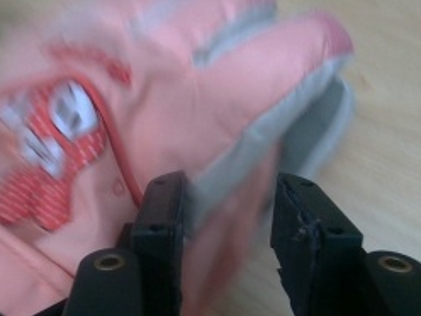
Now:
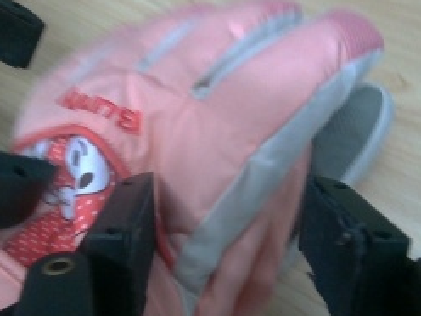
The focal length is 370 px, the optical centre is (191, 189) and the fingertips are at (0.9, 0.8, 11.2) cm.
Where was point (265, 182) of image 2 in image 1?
[253, 154]
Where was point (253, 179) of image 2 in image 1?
[244, 149]
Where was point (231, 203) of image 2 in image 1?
[223, 168]
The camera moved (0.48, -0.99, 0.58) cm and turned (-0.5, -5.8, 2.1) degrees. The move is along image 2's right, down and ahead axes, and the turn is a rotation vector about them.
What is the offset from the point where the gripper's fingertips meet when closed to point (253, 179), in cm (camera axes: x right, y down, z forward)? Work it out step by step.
Match in image 1: (244, 149)
Lens distortion: small
Without the rotation = (244, 149) rotated by (0.5, 5.8, -2.1) degrees = (281, 142)
Shift in y = 142 - 179 = -37 px
Pixels from centre = 142 - 189 = -47 px
Depth = (focal length × move down - pixels from centre × move ahead) / shift = (370 × (-0.99) - (-47) × 0.58) / (-37) = (-366.3 - (-27.26)) / (-37) = -339.04 / (-37) = 9.2 cm
Right of the camera = (x - centre x) × depth / focal length = (253 - 191) × 9.2 / 370 = 1.5 cm
Down from the camera = (y - centre y) × depth / focal length = (179 - 189) × 9.2 / 370 = -0.2 cm
Offset = (right, down, depth) - fingertips = (1.5, -0.2, 9.2) - (0.9, 0.8, 11.2) = (0.6, -1.0, -2.0) cm
Between the fingers? maybe
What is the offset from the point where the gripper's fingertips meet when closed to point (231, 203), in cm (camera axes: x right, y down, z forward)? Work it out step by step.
Match in image 1: (223, 168)
Lens distortion: small
Without the rotation = (223, 168) rotated by (0.5, 5.8, -2.1) degrees = (260, 163)
Shift in y = 163 - 203 = -40 px
Pixels from centre = 163 - 189 = -26 px
Depth = (focal length × move down - pixels from centre × move ahead) / shift = (370 × (-0.99) - (-26) × 0.58) / (-40) = (-366.3 - (-15.08)) / (-40) = -351.22 / (-40) = 8.8 cm
Right of the camera = (x - centre x) × depth / focal length = (231 - 191) × 8.8 / 370 = 1.0 cm
Down from the camera = (y - centre y) × depth / focal length = (203 - 189) × 8.8 / 370 = 0.3 cm
Offset = (right, down, depth) - fingertips = (1.0, 0.3, 8.8) - (0.9, 0.8, 11.2) = (0.1, -0.5, -2.4) cm
Between the fingers? maybe
